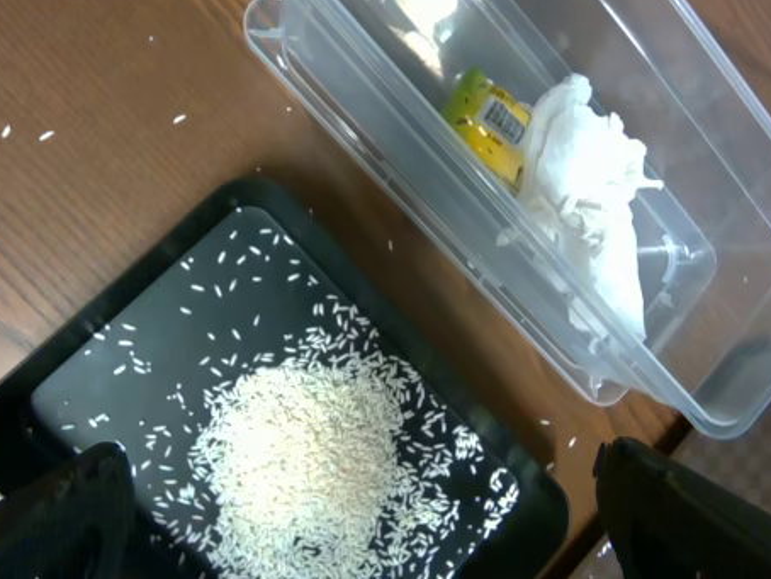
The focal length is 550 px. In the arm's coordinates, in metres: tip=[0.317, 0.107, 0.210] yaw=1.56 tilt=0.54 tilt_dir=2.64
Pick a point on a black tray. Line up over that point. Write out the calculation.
Black tray: pixel (19, 444)
Going straight down, the gripper lands at: (250, 340)
Error right in the picture ≈ -0.112 m
Error up in the picture ≈ -0.048 m
Picture right, in the arm's axes = (cos(yaw), sin(yaw)) = (cos(1.56), sin(1.56)) = (0.011, 1.000)
Picture up, in the arm's axes = (-sin(yaw), cos(yaw)) = (-1.000, 0.011)
Move = error right × picture right + error up × picture up = -0.112 × (0.011, 1.000) + (-0.048) × (-1.000, 0.011) = (0.047, -0.113) m
New position = tip + move = (0.317, 0.107) + (0.047, -0.113) = (0.364, -0.006) m
Distance to move = √(0.047² + (-0.113)²) = 0.122 m
Already lined up (within 0.02 m)? 0.122 ≥ 0.02, so no
